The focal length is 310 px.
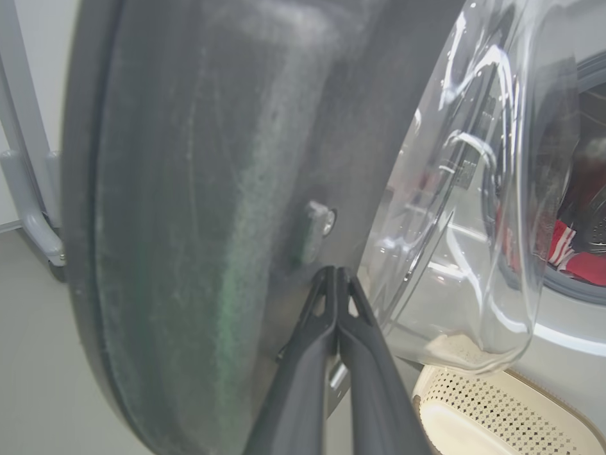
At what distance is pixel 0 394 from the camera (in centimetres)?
47.4

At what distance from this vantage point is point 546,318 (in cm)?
43.4

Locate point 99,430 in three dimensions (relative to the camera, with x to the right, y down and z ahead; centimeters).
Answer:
(-29.4, 29.5, 45.6)

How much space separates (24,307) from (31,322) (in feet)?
0.147

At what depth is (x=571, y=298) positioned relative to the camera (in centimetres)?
41.0

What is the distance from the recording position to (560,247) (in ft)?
1.458

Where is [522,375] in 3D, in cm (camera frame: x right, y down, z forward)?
(36.6, 24.7, 47.3)

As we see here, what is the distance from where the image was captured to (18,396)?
0.477 meters

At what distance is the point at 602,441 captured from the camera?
38.5cm

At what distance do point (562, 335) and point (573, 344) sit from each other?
0.73 inches

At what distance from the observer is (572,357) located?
41.7 cm

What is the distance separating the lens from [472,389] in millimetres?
513

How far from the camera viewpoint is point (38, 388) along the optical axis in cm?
49.3

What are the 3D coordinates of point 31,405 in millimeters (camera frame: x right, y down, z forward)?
(-403, 264, 470)

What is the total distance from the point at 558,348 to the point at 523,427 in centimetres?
16.8
